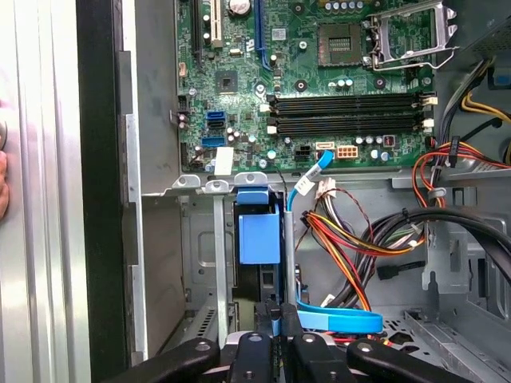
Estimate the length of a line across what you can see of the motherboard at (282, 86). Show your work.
Real span ~ 24.4 cm
Edges: (179, 86), (433, 86)
Span in the image = 433 - 179 = 254 px
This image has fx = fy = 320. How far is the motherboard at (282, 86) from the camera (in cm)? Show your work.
Distance from the camera = focal length * real span / span in the image = 320 * 24.4 / 254 = 30.7 cm
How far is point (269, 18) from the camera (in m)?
0.304
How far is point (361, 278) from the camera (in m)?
0.254
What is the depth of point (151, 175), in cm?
24.5
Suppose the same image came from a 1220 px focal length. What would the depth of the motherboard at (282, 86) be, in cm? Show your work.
Distance from the camera = focal length * real span / span in the image = 1220 * 24.4 / 254 = 117.2 cm
